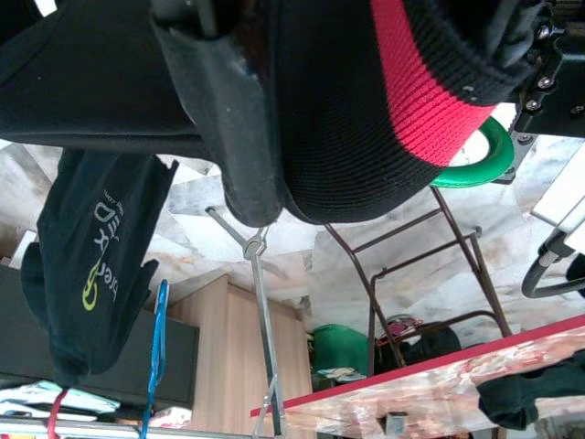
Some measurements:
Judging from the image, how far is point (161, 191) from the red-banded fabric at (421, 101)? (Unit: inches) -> I'd say 31.8 inches.
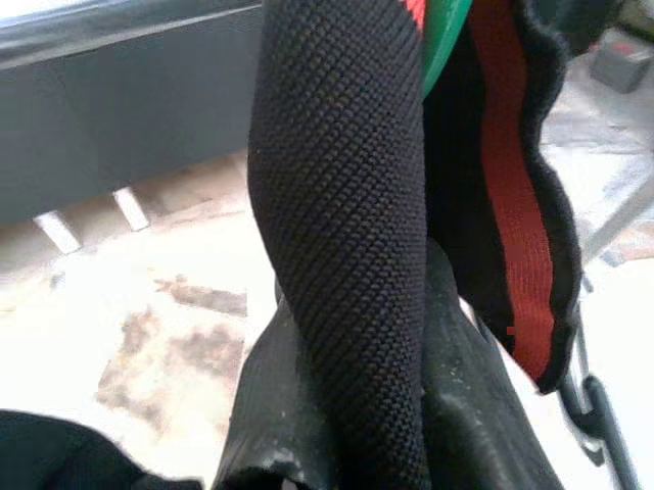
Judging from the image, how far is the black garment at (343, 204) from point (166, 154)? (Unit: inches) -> I'd say 37.7 inches.
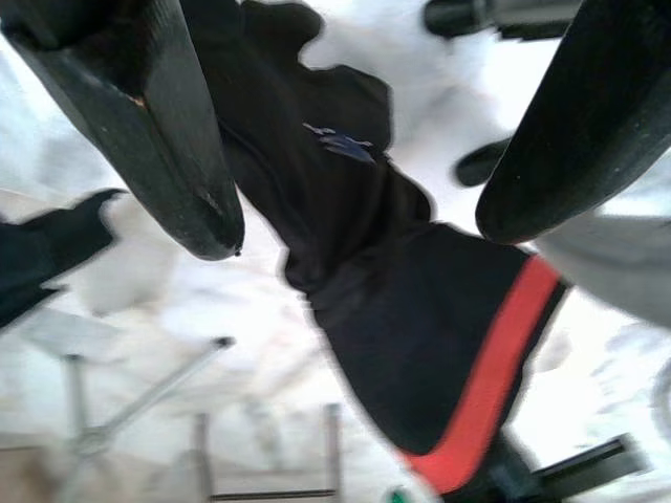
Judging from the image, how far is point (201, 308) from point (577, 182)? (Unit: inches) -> I'd say 40.4 inches.
